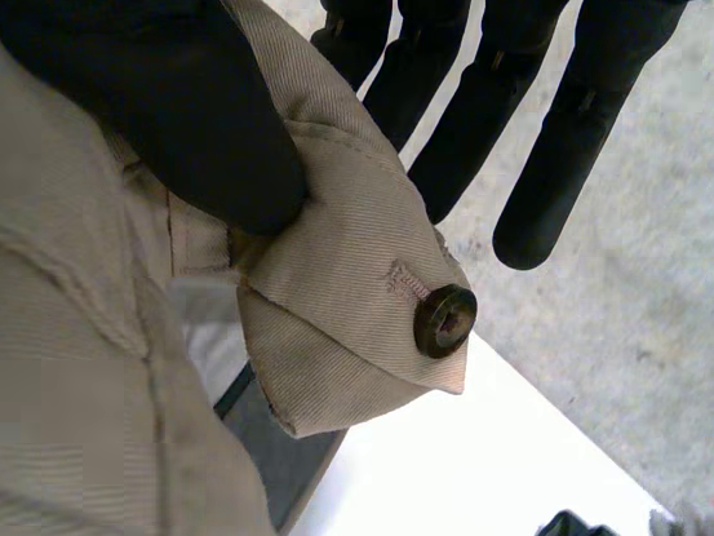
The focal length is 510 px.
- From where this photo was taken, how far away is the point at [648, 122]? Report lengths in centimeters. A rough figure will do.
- 48 centimeters
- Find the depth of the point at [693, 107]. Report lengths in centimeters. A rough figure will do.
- 46 centimeters
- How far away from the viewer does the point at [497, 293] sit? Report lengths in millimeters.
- 567 millimeters
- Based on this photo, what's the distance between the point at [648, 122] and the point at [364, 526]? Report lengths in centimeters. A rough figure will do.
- 45 centimeters
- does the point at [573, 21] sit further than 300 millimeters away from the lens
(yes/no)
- yes
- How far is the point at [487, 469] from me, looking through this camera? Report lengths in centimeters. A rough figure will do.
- 37 centimeters
